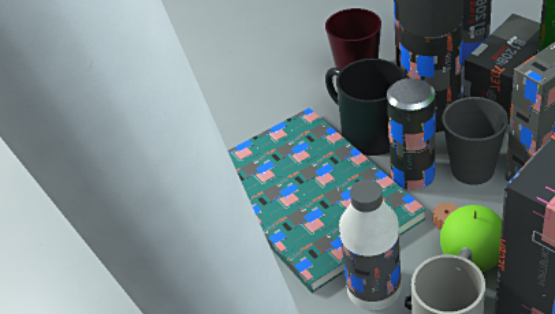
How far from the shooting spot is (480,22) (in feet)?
3.456

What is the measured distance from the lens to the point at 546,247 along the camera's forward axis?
66.5cm

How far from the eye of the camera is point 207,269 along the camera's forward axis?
1.244ft

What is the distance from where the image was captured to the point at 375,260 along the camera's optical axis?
30.84 inches

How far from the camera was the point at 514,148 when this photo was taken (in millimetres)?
895

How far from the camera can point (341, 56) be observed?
105.3 cm

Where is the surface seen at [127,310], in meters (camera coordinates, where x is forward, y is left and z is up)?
(0.888, 0.154, -0.161)

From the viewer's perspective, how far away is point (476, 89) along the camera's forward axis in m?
1.010

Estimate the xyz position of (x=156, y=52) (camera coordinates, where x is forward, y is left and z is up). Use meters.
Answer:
(0.292, 0.042, 0.037)

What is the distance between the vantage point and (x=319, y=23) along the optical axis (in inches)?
47.97

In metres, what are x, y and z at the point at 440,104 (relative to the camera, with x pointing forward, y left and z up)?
(0.985, -0.201, 0.065)

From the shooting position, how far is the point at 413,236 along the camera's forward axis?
0.902 metres
